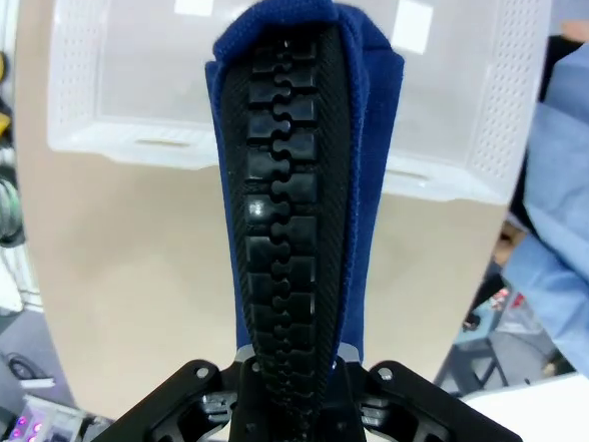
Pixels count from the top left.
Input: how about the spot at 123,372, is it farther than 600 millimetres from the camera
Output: No
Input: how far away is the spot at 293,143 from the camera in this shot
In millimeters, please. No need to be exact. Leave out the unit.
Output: 63
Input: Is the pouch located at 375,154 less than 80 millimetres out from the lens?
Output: No
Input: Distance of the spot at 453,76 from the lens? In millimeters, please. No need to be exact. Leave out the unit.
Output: 327
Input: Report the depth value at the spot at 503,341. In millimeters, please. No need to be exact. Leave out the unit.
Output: 1639
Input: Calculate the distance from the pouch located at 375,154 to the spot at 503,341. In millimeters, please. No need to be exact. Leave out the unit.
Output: 1979
